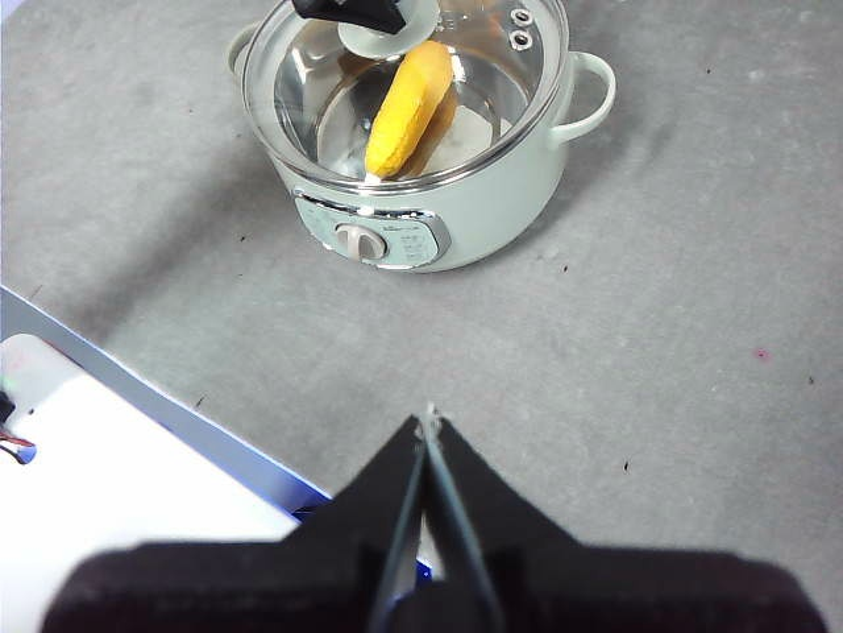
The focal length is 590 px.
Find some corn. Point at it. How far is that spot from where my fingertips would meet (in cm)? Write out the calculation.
Where the fingertips would meet: at (436, 457), depth ≈ 12.3 cm
Corn: at (423, 78), depth ≈ 47.9 cm
Ahead = object depth - fingertip depth = 47.9 - 12.3 = 35.6 cm
Right of the fingertips ≈ -0.8 cm
Down from the fingertips ≈ -22.0 cm
Distance = √(ahead² + right² + down²) = √(35.6² + (-0.8)² + (-22.0)²) = 41.9 cm
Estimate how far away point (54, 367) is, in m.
0.541
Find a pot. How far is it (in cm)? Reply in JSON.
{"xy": [490, 177], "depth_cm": 39.8}
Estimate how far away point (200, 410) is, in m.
0.502
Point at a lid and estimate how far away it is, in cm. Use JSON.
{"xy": [314, 95], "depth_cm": 50.7}
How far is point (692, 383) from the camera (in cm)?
44.7
